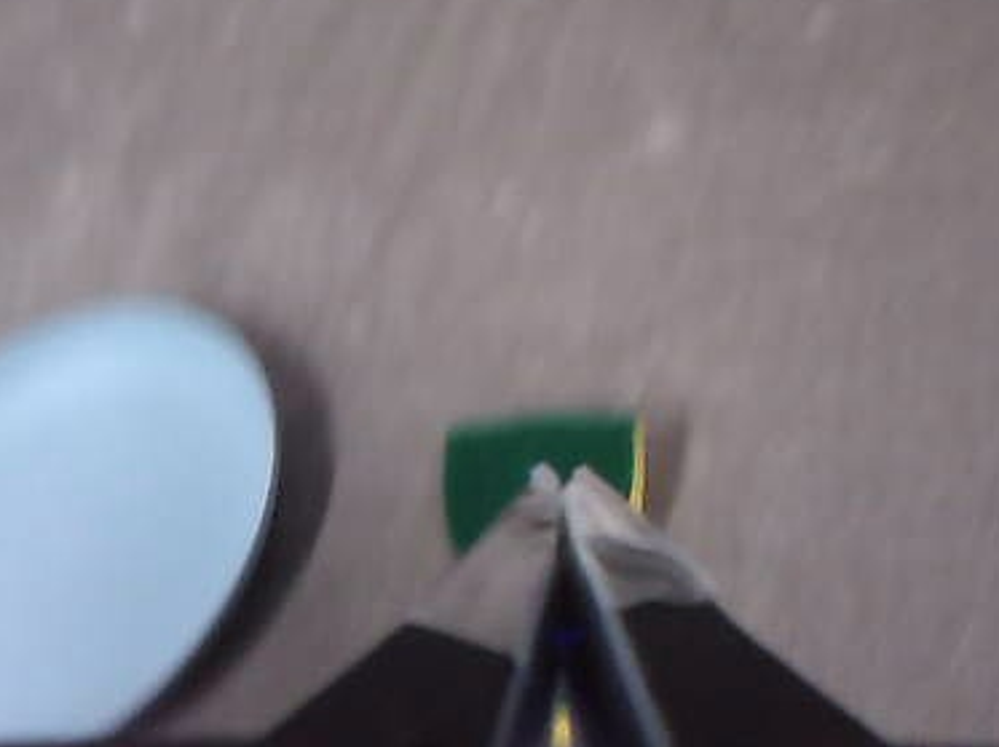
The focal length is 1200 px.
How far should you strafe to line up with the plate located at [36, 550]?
Left: 20.6 cm
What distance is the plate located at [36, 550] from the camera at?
47.4 cm
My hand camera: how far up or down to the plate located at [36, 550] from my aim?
Down: 19.8 cm
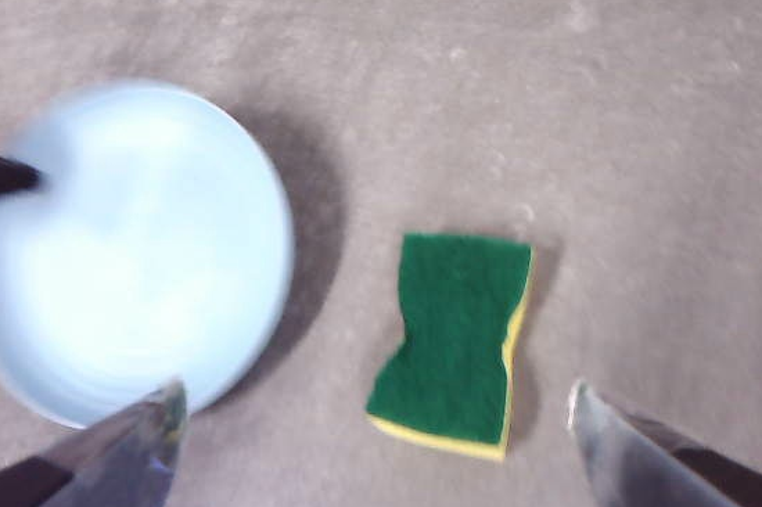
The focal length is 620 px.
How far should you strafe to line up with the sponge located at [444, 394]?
Right: 2.9 cm
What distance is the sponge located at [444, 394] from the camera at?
29.1 cm
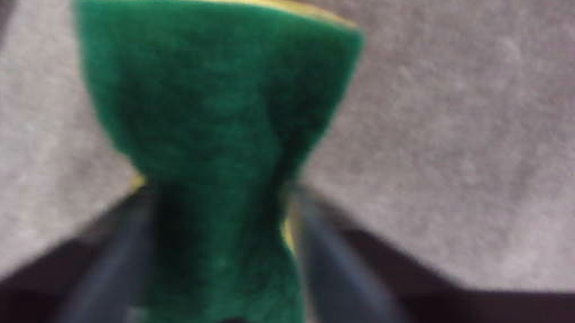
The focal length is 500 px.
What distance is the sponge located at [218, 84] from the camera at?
12.7 cm
